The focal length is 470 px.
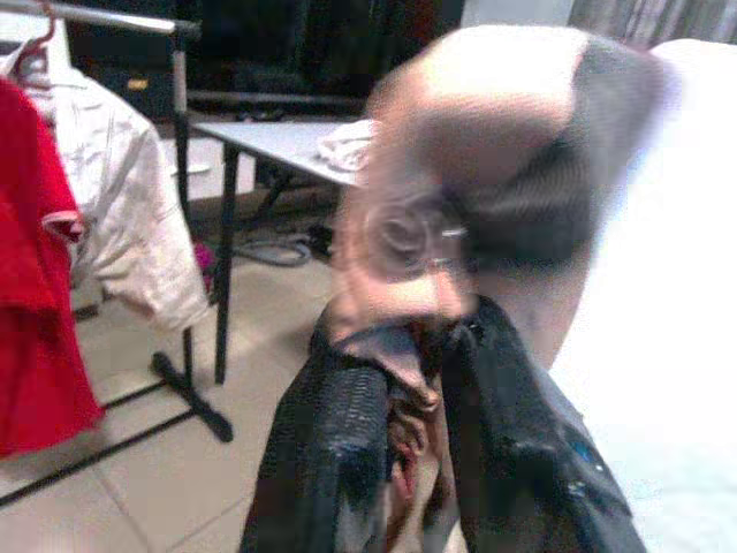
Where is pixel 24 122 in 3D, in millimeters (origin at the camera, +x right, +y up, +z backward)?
(-458, 202, -623)

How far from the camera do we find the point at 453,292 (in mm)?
73

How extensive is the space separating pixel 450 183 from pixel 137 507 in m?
1.07

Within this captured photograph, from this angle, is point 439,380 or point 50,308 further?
point 50,308

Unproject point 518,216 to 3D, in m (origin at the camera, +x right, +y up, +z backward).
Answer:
(0.025, 0.010, -0.079)

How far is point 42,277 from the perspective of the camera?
0.68 metres

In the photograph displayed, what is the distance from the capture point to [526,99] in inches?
2.68

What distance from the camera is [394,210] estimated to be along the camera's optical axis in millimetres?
73

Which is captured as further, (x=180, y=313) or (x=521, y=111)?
(x=180, y=313)

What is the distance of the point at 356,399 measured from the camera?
6.3 cm

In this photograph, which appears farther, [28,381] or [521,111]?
[28,381]

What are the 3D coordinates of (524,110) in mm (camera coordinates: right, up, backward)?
(23, 24, -68)

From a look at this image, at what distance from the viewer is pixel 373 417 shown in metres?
0.06

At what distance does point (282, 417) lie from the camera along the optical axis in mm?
65

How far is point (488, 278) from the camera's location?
0.09 metres

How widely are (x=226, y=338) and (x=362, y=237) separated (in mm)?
1190

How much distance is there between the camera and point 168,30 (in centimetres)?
81.8

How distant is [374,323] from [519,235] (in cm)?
3.1

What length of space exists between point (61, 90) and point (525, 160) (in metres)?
0.85

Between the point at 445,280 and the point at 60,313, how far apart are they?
2.764 ft

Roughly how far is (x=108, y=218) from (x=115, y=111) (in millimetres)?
184
